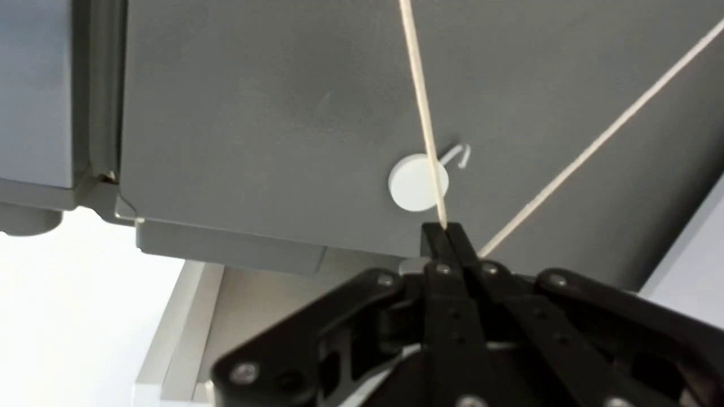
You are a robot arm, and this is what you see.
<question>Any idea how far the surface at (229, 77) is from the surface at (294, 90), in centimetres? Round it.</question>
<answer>3 cm</answer>
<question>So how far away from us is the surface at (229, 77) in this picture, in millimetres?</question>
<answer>198 mm</answer>
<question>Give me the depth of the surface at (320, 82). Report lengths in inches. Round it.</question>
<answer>8 in</answer>
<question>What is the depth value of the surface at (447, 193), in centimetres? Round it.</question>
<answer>24 cm</answer>
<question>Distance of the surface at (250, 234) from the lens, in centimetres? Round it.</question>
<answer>24 cm</answer>
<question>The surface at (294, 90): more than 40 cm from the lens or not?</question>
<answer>Nope</answer>
